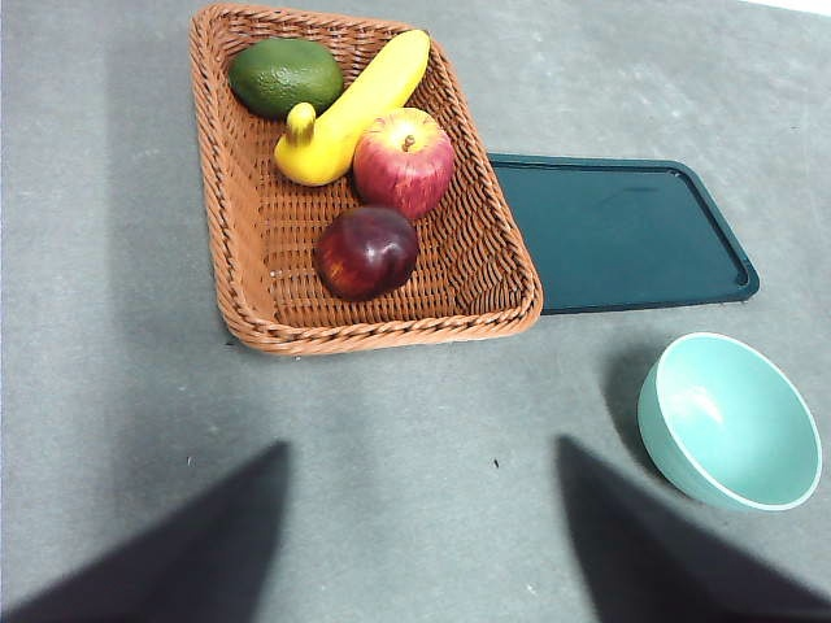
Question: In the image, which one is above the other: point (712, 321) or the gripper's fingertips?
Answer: In the image, point (712, 321) is above the gripper's fingertips.

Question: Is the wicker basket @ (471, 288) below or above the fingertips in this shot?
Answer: The wicker basket @ (471, 288) appears above the fingertips in the shot.

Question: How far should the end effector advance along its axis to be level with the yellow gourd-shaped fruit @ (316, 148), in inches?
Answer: That'd be 11.1 inches.

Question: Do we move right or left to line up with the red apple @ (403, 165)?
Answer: From what I can see, left.

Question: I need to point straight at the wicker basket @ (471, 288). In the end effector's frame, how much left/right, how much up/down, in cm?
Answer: Aligning the claw with the wicker basket @ (471, 288) in the end effector's frame takes 3.2 centimeters right and 5.7 centimeters down.

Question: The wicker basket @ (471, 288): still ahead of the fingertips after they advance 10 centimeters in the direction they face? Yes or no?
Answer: yes

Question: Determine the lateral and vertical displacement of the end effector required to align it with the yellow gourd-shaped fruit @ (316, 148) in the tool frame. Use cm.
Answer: It's 7.0 centimeters left and 3.8 centimeters up in the gripper's frame.

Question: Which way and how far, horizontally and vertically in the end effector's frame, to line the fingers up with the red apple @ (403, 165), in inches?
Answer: To line the gripper up with the red apple @ (403, 165) in its own frame, it should move 0.6 inches left and 1.0 inches up.

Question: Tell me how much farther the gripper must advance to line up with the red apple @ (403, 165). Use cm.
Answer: Around 29.1 centimeters forward.

